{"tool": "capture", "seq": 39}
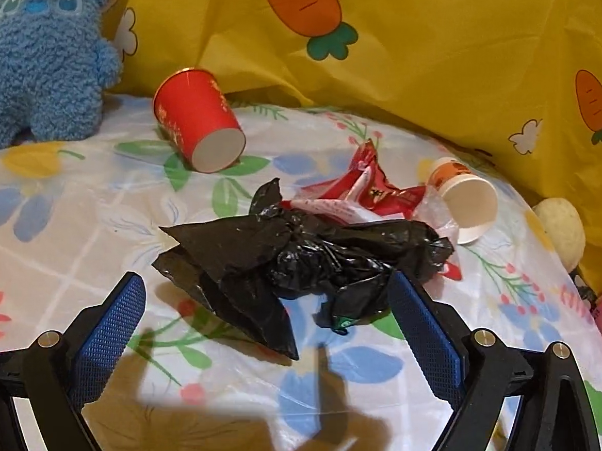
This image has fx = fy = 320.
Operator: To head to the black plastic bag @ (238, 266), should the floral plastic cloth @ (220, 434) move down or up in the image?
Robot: up
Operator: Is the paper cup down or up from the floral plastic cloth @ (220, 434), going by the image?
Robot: up
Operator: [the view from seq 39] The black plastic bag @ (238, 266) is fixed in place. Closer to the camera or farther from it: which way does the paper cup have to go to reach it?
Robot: closer
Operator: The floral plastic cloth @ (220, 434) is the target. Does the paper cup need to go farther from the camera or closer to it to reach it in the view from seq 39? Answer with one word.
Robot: closer
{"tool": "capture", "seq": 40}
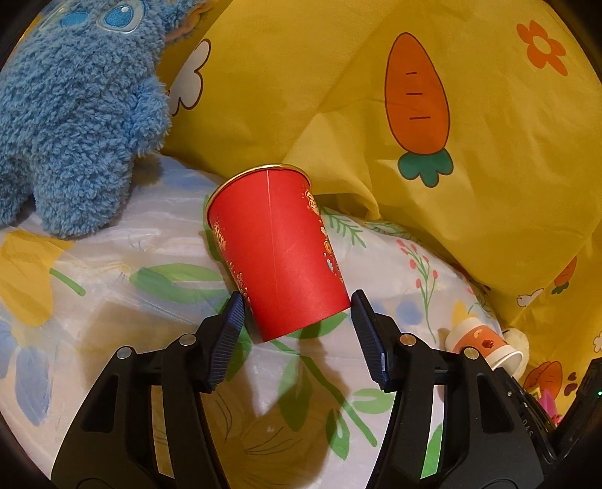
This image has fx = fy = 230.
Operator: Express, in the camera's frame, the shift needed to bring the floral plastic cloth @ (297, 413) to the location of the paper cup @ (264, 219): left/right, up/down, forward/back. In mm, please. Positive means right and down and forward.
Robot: (-16, -108, 5)
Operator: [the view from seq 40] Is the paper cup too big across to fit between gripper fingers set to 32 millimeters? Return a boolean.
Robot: true
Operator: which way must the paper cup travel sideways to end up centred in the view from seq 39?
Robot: right
